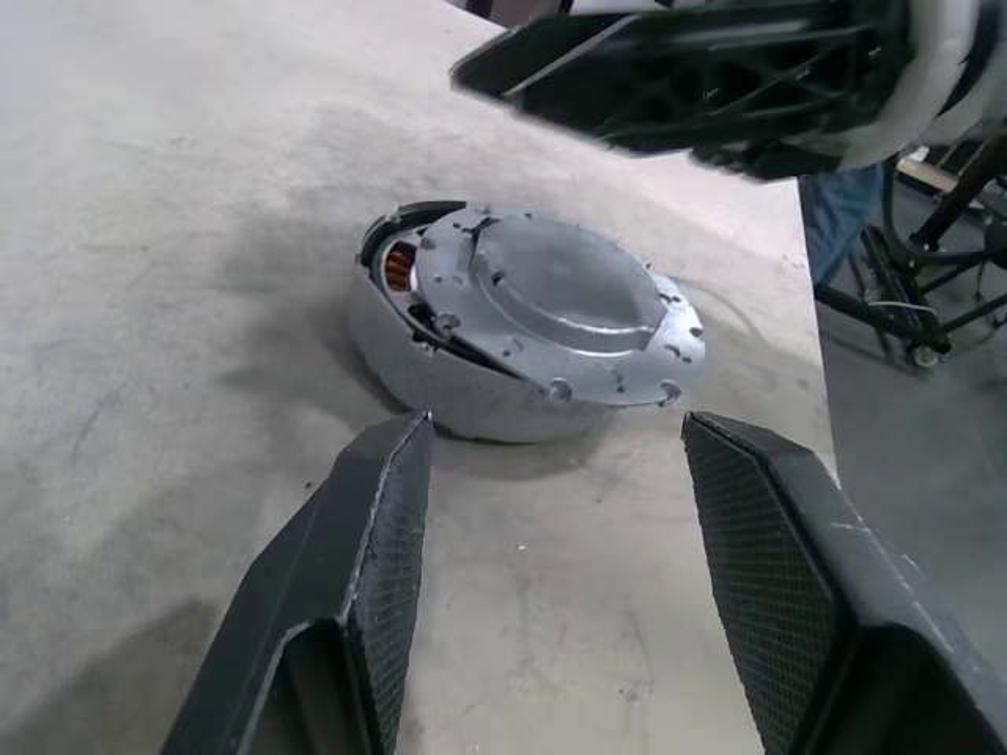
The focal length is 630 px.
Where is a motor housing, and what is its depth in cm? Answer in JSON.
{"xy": [455, 370], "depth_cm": 15.0}
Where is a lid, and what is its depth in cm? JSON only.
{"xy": [560, 309], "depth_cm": 16.1}
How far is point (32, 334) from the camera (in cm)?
14.9
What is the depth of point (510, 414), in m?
0.16
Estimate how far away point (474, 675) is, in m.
0.12
